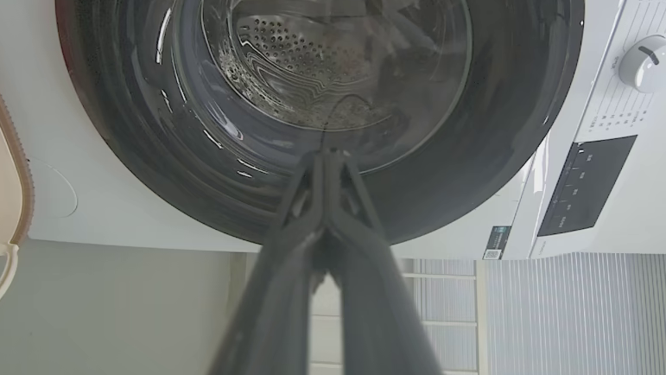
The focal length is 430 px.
Estimate the distance from the camera to the white dial at (647,62). Use m. A rough figure will do.
0.42

Let me know the depth of the point at (77,266). Use m. A rough figure will do.
0.83

I want to know how far the point at (57,343) is from the camera. Use m. A rough figure will do.
0.78

Work out how far the point at (457,60) is from the white dial at (647,62). Use m. A rough figure will do.
0.20

Which is nearest the camera out of the point at (240,168) and the point at (457,60)?
point at (457,60)

Camera-to-point at (461,181) range in m? A rough figure will do.
0.48

Tell me how far into the scene the point at (132,169) sits, measured from the camera. Use m. A rough figure will do.
0.49

